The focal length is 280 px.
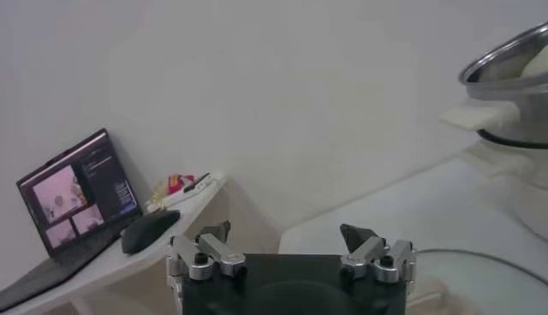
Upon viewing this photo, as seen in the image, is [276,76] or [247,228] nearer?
[276,76]

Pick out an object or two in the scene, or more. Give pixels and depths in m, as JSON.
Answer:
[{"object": "mouse", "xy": [150, 229], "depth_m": 0.460}, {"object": "laptop", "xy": [78, 193], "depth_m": 0.766}]

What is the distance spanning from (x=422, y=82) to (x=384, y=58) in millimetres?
97

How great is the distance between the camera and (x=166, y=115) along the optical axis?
707 mm

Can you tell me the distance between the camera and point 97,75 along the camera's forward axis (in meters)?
0.707

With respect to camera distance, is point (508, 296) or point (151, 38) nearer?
point (508, 296)

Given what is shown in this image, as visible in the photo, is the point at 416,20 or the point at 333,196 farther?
the point at 333,196

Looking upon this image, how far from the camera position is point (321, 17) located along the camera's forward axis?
59.2 centimetres

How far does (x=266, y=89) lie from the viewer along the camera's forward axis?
2.135 feet

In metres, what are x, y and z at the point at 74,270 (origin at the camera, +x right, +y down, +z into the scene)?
(-0.373, 0.208, 0.519)

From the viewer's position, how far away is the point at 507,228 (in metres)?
0.392

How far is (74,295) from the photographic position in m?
0.445

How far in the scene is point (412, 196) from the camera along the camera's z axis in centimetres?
57.5

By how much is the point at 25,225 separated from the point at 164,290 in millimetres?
492

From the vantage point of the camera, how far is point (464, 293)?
341mm

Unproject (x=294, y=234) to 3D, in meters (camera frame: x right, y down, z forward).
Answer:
(0.047, 0.184, 0.681)

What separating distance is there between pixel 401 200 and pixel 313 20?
0.420 m

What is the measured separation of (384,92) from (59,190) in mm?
889
